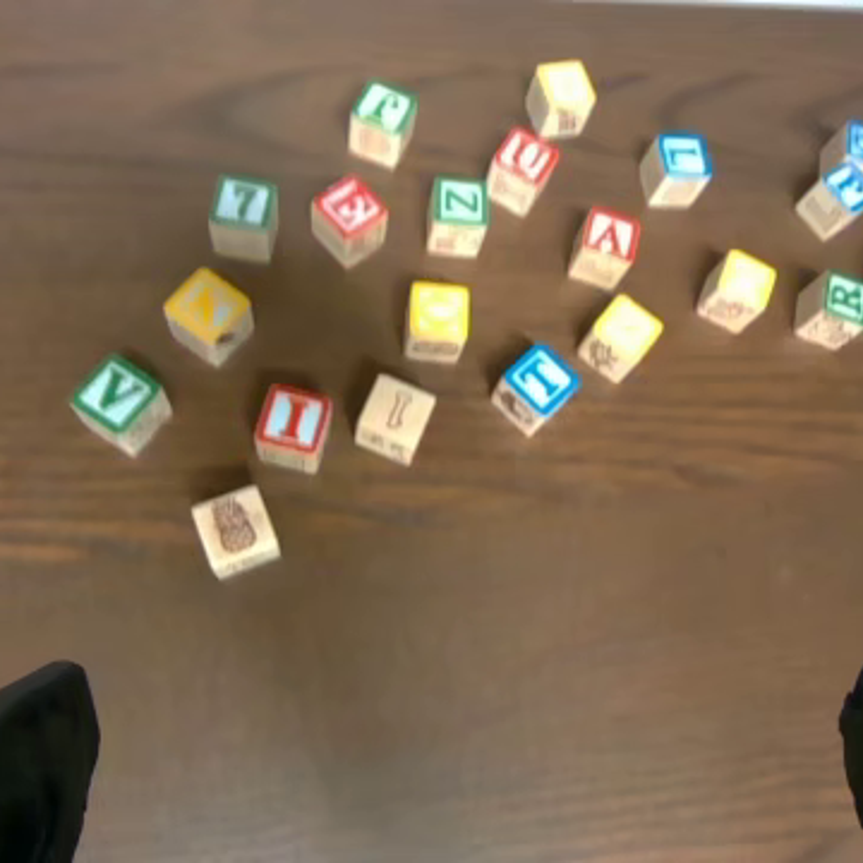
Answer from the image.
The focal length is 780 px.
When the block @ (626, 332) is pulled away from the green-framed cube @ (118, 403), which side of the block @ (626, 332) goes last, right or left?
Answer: Left.
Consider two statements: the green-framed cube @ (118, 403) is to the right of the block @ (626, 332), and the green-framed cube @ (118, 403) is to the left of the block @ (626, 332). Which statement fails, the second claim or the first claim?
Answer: The first claim.
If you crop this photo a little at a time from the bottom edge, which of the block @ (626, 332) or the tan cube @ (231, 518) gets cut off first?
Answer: The tan cube.
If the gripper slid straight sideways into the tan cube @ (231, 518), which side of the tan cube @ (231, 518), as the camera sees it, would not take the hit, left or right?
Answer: Left.
